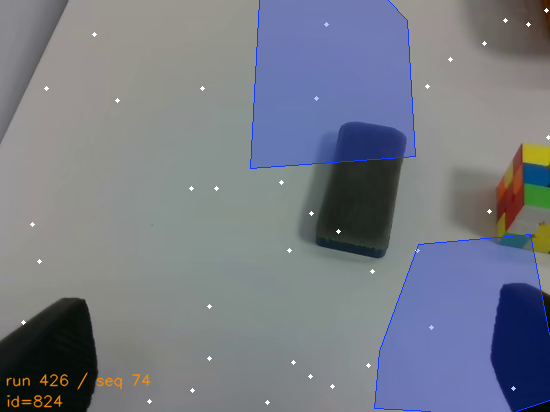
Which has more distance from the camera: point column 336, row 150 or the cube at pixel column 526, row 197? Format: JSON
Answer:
{"estimate": "point column 336, row 150"}
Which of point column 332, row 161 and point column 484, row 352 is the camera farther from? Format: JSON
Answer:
{"estimate": "point column 332, row 161"}
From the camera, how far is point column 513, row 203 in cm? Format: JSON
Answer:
{"estimate_cm": 38.9}
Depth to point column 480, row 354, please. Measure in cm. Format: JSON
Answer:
{"estimate_cm": 34.7}
